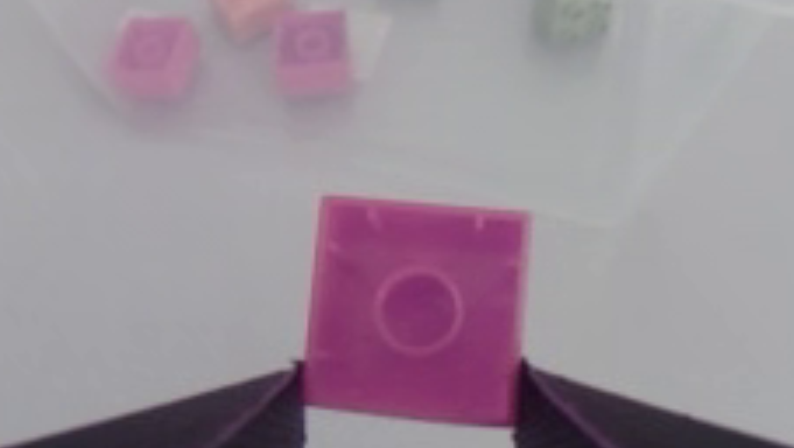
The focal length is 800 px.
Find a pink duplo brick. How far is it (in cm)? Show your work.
Position in the image: (414, 306)
Edges: (405, 416), (425, 204)
Apparent size = √((425 − 405)² + (416 − 204)²) = 213 px
Physical size ≈ 3.0 cm
Distance from the camera = focal length × physical size ÷ apparent size = 800 × 3.0 ÷ 213 = 11.3 cm
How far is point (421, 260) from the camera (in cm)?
11.2
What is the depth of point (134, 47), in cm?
27.6
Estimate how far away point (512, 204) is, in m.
0.313
